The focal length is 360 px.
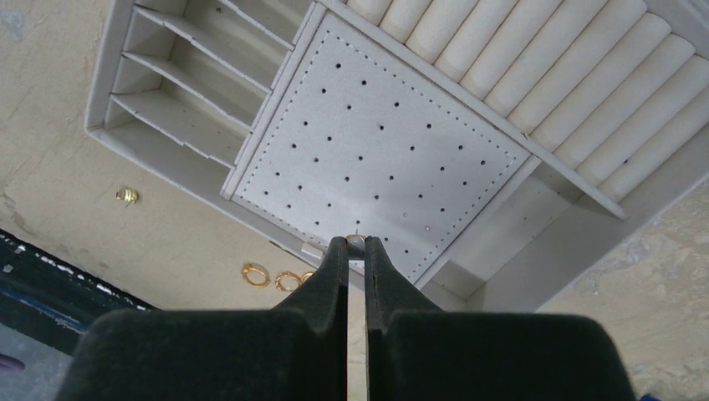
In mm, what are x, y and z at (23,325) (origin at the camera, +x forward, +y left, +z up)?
(350, 328, -116)

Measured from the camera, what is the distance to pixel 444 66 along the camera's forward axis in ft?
0.476

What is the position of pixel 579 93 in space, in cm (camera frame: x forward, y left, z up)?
(14.6, -8.9, 4.6)

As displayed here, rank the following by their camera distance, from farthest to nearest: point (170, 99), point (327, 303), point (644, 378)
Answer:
point (644, 378), point (170, 99), point (327, 303)

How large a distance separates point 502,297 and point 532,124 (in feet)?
0.327

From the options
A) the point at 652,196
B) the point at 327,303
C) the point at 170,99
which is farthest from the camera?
the point at 170,99

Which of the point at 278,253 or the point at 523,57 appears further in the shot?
the point at 278,253

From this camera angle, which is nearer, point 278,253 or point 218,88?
point 218,88

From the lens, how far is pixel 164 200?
273mm

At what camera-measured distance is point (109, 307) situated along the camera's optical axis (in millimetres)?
330

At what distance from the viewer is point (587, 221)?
177 mm

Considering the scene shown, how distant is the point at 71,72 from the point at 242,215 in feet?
0.565

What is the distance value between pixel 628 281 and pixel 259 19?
0.965ft

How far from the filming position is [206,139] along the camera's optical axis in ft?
0.573

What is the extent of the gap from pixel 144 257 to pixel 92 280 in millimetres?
64

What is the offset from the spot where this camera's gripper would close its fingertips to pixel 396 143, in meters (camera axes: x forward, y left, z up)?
(0.008, -0.017, 0.043)

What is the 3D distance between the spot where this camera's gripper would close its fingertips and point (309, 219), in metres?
0.038

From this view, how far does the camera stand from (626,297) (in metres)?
0.269

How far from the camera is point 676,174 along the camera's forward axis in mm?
148

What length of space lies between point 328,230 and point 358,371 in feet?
0.292

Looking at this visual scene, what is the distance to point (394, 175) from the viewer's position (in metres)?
0.164

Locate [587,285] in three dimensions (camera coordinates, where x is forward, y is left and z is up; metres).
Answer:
(0.268, -0.168, -0.058)

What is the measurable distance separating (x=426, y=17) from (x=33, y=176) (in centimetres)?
31.3

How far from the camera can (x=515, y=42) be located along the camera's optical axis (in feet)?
0.458

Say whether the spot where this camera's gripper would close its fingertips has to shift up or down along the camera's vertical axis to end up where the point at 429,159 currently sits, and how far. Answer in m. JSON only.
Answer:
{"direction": "up", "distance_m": 0.036}

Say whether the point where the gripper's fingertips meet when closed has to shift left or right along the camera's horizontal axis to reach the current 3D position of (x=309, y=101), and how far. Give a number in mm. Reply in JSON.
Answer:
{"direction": "left", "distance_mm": 20}

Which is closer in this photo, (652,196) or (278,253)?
(652,196)
